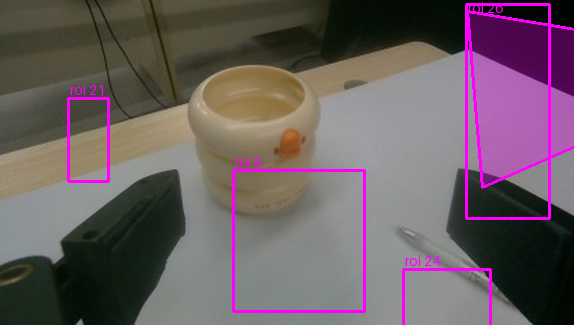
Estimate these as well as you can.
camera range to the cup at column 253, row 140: 20 centimeters.
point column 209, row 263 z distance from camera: 23 centimeters.
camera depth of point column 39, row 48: 105 centimeters.
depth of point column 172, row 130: 37 centimeters.
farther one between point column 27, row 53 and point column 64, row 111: Point column 64, row 111.
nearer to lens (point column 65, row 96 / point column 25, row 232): Point column 25, row 232.
